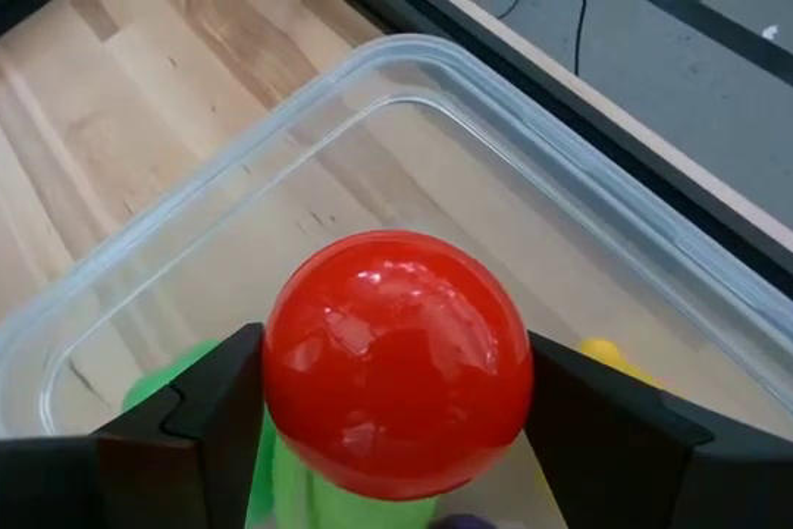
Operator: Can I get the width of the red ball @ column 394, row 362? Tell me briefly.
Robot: 0.05 meters wide.
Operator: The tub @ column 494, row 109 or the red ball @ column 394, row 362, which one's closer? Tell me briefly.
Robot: The red ball, it seems.
